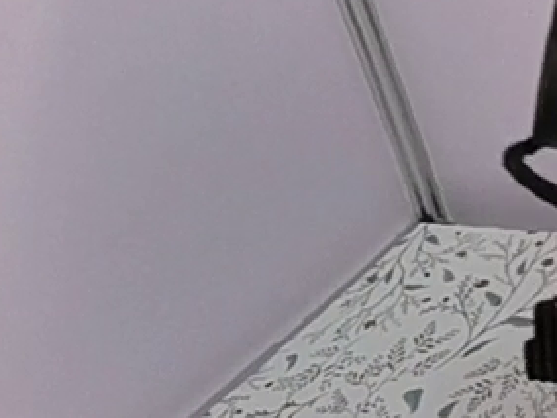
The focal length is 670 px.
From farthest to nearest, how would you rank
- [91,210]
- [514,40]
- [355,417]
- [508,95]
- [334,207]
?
[334,207] > [508,95] > [514,40] > [91,210] > [355,417]

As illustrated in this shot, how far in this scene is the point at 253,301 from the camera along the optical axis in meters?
0.745

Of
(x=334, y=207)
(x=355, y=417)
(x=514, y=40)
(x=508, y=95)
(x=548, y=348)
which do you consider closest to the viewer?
(x=548, y=348)

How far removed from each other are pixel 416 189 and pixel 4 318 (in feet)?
1.825

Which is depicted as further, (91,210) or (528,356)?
(91,210)

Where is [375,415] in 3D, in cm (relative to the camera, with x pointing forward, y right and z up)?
(56.6, 8.5, -18.1)

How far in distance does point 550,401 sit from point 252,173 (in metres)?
0.398

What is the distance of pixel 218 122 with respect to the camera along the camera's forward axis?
0.707m

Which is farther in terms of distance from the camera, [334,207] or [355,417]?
[334,207]

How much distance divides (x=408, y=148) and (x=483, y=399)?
0.419 m

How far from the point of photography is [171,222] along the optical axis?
0.677 metres

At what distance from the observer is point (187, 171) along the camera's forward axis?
0.687 meters

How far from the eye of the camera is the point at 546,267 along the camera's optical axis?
65.4cm

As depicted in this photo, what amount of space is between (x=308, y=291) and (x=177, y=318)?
179 millimetres

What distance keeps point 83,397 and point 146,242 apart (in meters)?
0.167

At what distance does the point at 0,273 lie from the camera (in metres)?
0.570

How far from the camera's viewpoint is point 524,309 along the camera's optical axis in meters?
0.611

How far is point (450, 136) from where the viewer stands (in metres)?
0.829

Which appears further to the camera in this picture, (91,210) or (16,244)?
(91,210)

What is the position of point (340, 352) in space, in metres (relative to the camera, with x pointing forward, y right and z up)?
(0.675, 0.063, -0.147)

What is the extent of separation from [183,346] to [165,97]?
0.848 ft

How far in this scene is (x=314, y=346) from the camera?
0.704 m

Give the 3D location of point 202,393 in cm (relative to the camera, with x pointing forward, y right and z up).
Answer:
(70.7, -8.3, -20.0)
